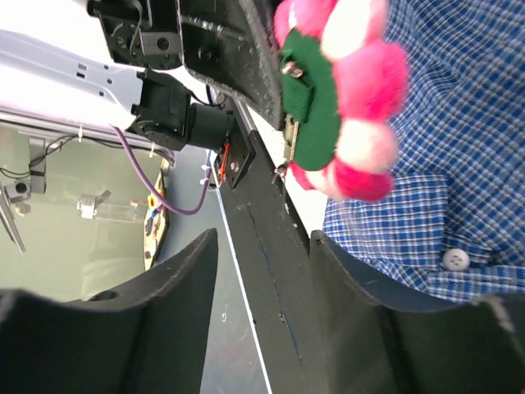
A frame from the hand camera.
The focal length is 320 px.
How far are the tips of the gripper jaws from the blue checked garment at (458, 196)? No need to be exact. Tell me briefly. The distance separating the blue checked garment at (458, 196) from the fingertips is 0.12m.
